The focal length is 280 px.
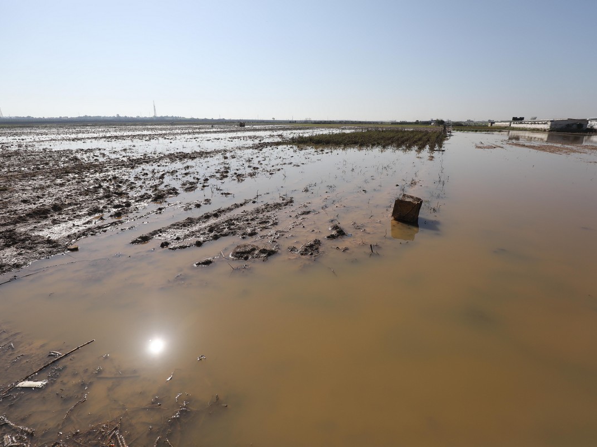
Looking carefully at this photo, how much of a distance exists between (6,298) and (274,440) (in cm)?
528

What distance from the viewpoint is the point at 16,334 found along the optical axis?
401 cm

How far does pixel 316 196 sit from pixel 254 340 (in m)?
7.81

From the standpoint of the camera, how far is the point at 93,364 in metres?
3.58

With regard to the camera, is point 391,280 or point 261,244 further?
point 261,244

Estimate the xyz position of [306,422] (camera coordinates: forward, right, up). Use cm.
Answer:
(302, 8, -212)

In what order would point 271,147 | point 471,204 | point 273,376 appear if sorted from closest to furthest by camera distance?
point 273,376 → point 471,204 → point 271,147

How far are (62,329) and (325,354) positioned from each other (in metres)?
3.95

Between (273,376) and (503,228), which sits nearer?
(273,376)

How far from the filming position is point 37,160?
18.5 metres

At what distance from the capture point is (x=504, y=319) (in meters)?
4.61

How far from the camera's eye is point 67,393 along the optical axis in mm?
3204

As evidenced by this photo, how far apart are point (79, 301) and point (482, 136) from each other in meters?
60.2

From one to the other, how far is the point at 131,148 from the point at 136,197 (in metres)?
19.3

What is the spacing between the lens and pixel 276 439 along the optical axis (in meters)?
2.87

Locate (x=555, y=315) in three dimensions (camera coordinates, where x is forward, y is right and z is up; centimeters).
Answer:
(470, 413, -148)

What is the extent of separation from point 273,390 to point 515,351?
335 cm

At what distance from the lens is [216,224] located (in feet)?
26.6

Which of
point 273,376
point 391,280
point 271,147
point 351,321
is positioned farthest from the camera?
point 271,147

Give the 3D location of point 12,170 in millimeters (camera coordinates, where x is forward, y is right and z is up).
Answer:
(14986, -15607, 2919)

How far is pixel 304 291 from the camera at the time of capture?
517 cm

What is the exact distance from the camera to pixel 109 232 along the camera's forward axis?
24.5ft

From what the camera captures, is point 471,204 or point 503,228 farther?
point 471,204
